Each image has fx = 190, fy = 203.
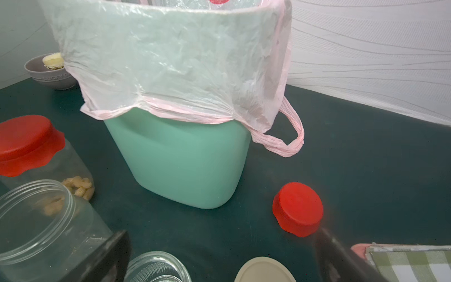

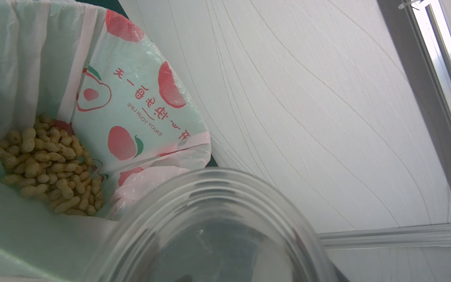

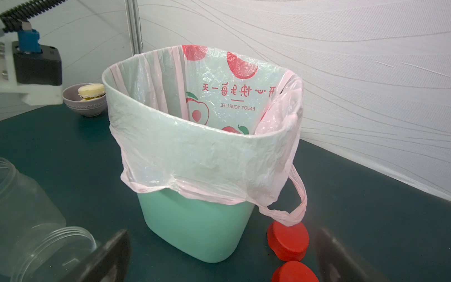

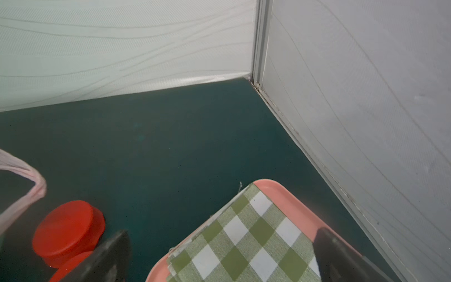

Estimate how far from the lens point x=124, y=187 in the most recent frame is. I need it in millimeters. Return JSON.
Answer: {"answer_mm": 308}
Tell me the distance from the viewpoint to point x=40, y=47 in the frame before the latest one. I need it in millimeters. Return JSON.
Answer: {"answer_mm": 166}
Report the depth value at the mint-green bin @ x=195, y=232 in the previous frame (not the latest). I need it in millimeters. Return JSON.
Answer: {"answer_mm": 270}
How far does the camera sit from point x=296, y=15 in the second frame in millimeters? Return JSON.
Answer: {"answer_mm": 412}
